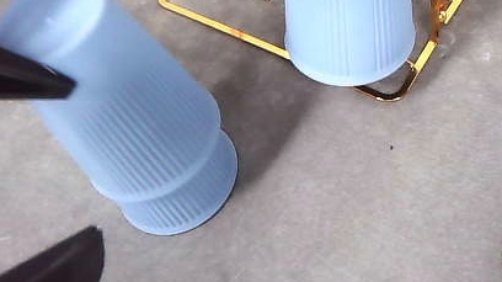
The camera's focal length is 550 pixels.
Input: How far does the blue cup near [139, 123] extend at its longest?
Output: 0.164 metres
